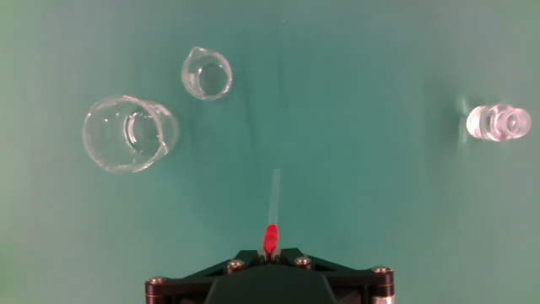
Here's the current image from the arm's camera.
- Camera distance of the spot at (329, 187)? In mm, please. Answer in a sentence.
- Measured from the camera, the spot at (329, 187) is 555 mm away.
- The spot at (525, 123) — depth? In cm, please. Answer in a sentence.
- The distance between the lens and the spot at (525, 123) is 47.7 cm.
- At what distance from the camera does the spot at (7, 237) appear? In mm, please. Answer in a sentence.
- Looking through the camera, the spot at (7, 237) is about 553 mm away.
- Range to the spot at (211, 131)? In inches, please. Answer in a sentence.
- Relative to the camera, the spot at (211, 131) sits at a depth of 21.2 in.
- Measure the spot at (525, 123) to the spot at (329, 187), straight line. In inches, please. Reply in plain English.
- Straight-line distance, the spot at (525, 123) to the spot at (329, 187): 10.3 in.
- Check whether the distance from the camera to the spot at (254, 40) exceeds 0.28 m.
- Yes
